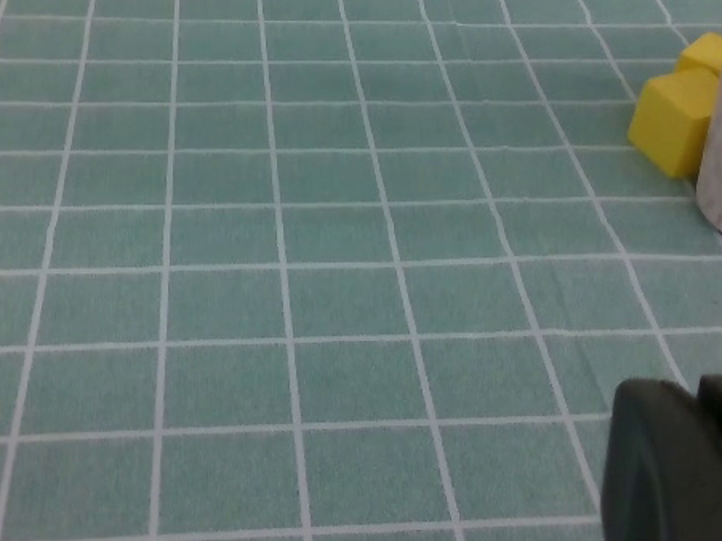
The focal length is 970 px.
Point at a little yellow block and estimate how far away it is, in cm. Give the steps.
Position in the image: (669, 127)
Endpoints: (659, 167), (683, 71)
Apparent size = √((683 − 659)² + (167 − 71)²) = 99 px
Real size ≈ 4.8 cm
Depth = focal length × real size ÷ apparent size = 970 × 4.8 ÷ 99 = 47.0 cm
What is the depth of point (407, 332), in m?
0.385
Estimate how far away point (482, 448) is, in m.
0.343
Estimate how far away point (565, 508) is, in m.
0.326
